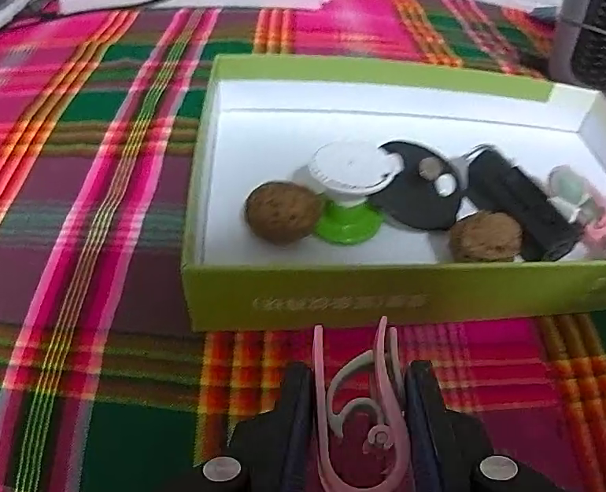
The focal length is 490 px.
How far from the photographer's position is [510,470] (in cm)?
7.2

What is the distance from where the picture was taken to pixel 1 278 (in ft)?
0.586

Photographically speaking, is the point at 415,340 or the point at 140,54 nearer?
the point at 415,340

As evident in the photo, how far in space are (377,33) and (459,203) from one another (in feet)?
0.748

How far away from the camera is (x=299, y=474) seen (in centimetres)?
8.7

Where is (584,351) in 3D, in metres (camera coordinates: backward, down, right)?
(-0.172, 0.044, 0.115)

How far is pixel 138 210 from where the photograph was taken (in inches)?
8.27

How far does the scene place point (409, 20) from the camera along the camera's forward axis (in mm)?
408

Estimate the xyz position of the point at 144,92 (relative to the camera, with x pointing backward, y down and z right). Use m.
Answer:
(-0.280, -0.095, -0.100)

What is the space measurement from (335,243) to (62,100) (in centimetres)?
20.4

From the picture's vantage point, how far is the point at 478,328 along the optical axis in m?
0.177

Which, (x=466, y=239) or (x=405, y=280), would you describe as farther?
(x=466, y=239)

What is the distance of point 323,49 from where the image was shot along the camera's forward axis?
33.9 centimetres

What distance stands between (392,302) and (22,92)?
0.281 metres

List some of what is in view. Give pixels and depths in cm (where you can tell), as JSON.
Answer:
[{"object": "green box", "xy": [435, 301], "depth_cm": 16.4}, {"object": "pink clip", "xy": [356, 474]}]

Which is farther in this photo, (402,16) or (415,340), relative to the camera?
(402,16)

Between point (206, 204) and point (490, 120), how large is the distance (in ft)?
0.601

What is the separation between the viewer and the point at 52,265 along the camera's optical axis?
0.186 metres
